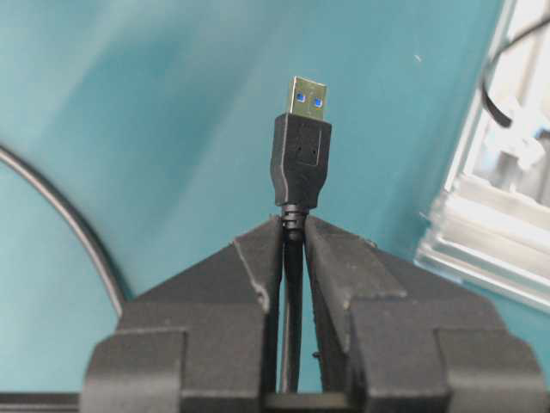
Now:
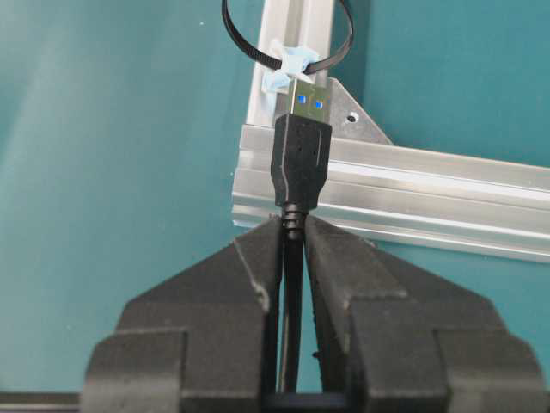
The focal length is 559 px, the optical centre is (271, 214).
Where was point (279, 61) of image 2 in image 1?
[511, 119]
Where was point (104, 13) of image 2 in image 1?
[323, 25]
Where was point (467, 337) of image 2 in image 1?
on the gripper
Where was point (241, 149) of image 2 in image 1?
[453, 198]
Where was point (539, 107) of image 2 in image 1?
out of view
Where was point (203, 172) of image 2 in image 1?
[394, 207]
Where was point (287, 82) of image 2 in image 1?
[515, 142]
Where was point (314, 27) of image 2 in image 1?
[546, 90]
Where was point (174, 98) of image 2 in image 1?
[377, 125]
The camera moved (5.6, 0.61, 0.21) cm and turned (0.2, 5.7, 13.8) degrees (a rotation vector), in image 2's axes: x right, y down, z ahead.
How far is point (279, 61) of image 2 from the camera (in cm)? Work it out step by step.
Match in image 1: (511, 119)
Lens distortion: small
With the camera's turn undone = (511, 119) rotated by (-0.2, -5.7, -13.8) degrees = (420, 78)
Parallax in x = 420 − 279 = 141 px
Pixels from centre = 420 − 271 = 149 px
Depth = (focal length × move right − pixels from centre × move ahead) ÷ parallax = (559 × 5.6 − 149 × 0.21) ÷ 141 = (3130.4 − 31.29) ÷ 141 = 3099.11 ÷ 141 = 22.0 cm
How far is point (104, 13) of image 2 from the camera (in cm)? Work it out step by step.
Match in image 1: (323, 25)
Lens distortion: small
With the camera's turn undone = (323, 25) rotated by (-0.2, -5.7, -13.8) degrees = (222, 27)
Parallax in x = 222 − 104 = 118 px
Pixels from centre = 222 − 271 = -49 px
Depth = (focal length × move right − pixels from centre × move ahead) ÷ parallax = (559 × 5.6 − (-49) × 0.21) ÷ 118 = (3130.4 − (-10.29)) ÷ 118 = 3140.69 ÷ 118 = 26.6 cm
